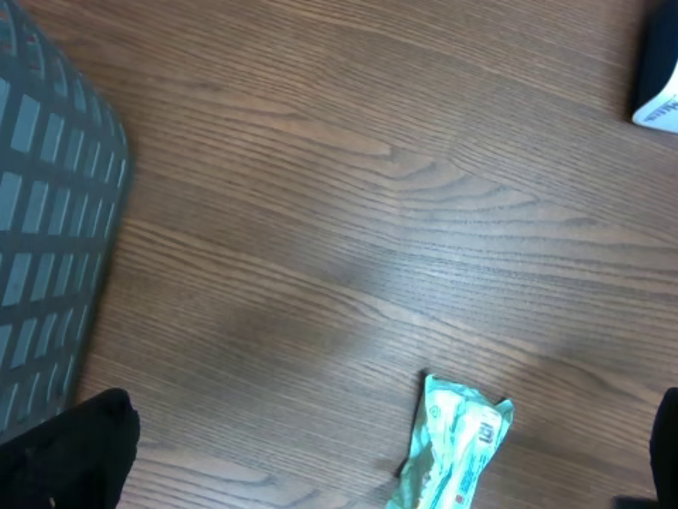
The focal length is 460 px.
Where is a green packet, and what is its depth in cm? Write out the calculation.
Pixel: (459, 423)
Edge pixels: (411, 442), (485, 465)
Size in pixels = √((485 − 411)² + (465 − 442)²) = 77 px
True size ≈ 5.9 cm
Depth = focal length × true size ÷ size in pixels = 460 × 5.9 ÷ 77 = 35.2 cm
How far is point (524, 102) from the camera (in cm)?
38.9
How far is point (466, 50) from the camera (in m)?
0.387
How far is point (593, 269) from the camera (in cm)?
39.0
